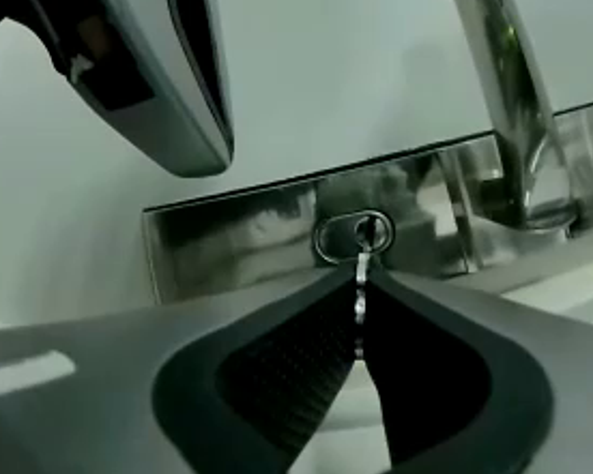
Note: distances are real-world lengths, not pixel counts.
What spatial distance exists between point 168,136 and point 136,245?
124mm

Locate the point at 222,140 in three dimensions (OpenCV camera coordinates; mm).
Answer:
(-31, -38, 131)

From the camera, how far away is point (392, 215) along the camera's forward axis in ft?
0.513

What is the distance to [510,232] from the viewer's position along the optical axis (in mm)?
141

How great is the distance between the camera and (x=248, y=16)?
6.94 inches

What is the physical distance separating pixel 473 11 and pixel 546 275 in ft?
0.442

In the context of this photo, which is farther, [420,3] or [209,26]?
[420,3]

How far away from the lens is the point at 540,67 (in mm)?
131

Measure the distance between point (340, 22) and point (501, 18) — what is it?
0.109 metres

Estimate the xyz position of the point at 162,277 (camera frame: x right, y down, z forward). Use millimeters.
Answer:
(-82, 27, 210)

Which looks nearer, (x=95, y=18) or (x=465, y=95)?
(x=95, y=18)

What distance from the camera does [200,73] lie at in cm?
11.2

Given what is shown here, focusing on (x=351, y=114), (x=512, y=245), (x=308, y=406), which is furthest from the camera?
(x=351, y=114)

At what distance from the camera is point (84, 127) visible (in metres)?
0.220

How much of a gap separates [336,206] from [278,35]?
11.1 centimetres

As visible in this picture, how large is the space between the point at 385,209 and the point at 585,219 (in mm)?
109

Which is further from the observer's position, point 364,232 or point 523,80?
point 364,232

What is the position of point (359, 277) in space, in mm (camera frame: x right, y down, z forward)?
(21, 15, 116)

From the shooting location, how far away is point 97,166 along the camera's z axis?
217 millimetres

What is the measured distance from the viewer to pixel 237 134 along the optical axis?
0.616 feet

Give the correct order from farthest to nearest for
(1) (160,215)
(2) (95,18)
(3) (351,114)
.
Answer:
(1) (160,215), (3) (351,114), (2) (95,18)

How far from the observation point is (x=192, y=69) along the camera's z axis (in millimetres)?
104

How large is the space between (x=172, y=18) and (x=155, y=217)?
138 mm
